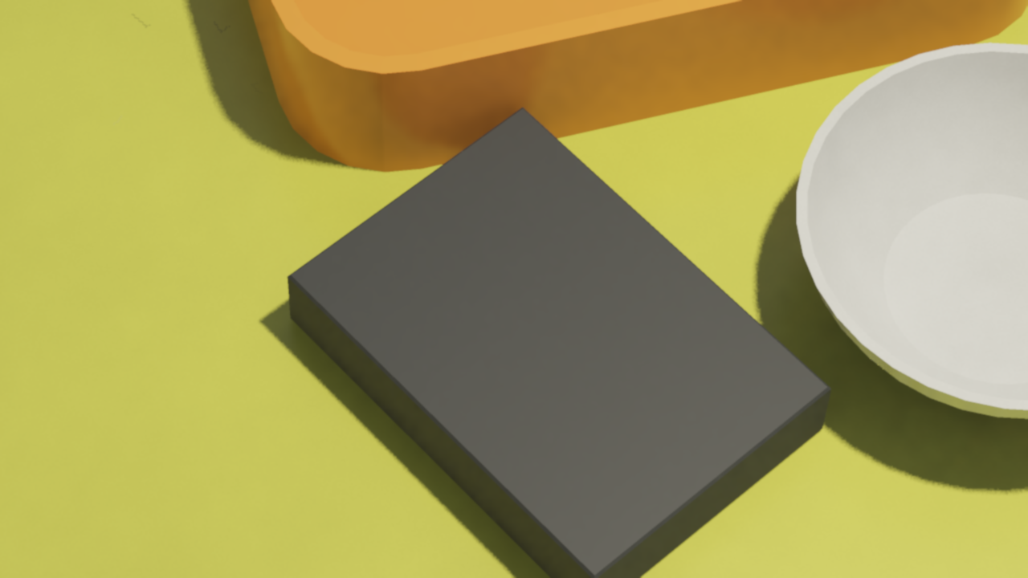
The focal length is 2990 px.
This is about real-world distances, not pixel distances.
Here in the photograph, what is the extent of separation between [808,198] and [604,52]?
0.247 ft

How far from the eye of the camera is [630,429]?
81.3 centimetres

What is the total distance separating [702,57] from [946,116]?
0.241 feet

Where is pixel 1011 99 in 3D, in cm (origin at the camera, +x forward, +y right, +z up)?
(87.4, 14.5, 5.5)

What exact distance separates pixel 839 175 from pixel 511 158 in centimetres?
9.4

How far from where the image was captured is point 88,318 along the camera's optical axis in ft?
2.81

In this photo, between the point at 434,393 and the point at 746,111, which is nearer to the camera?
the point at 434,393

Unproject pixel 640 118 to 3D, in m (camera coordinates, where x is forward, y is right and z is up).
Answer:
(0.897, 0.038, 0.051)

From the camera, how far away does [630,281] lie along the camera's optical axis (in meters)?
0.84

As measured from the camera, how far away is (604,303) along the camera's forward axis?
0.83 m

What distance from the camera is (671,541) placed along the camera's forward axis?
2.667ft

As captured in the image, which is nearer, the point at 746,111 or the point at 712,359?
the point at 712,359

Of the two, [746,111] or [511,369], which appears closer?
[511,369]

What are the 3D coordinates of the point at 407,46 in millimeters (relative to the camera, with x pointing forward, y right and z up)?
(906, -32, 74)

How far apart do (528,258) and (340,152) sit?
7.6cm

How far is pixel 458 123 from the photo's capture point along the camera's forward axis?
2.860 ft

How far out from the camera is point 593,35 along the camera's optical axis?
0.85 metres

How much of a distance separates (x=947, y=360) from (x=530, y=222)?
0.12 metres

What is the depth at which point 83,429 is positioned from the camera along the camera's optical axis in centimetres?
83.6

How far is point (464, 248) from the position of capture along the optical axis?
2.765 ft

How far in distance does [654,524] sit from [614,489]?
0.049 feet
